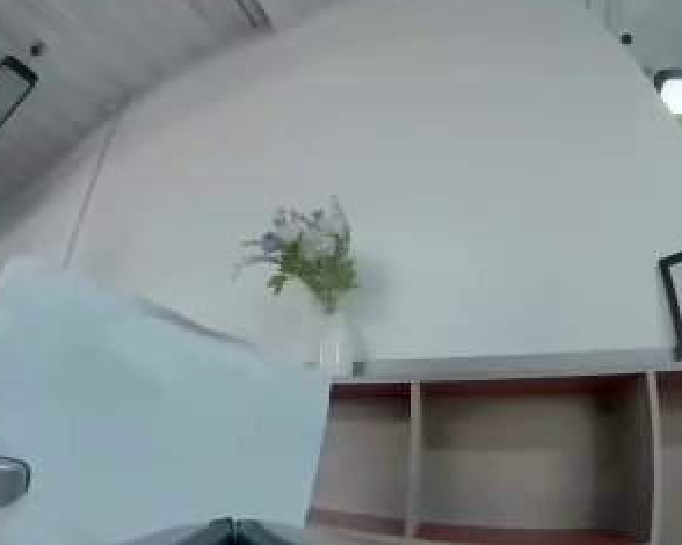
Q1. Depth estimate for the sheet at (x=112, y=425), please. (Unit: inches) Format: JSON
A1. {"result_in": 6.1}

Q2. camera to point (x=272, y=246) distance pls
(Unit: inches) Format: JSON
A2. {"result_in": 23.1}

Q3. hey which is further back, point (x=460, y=149) or point (x=504, y=464)
Format: JSON
A3. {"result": "point (x=460, y=149)"}

Q4. What's nearer the camera in this picture, point (x=451, y=481) or point (x=358, y=100)? Format: JSON
A4. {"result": "point (x=451, y=481)"}

Q5. depth check: point (x=270, y=110) beyond point (x=520, y=133)? Format: JSON
A5. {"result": true}

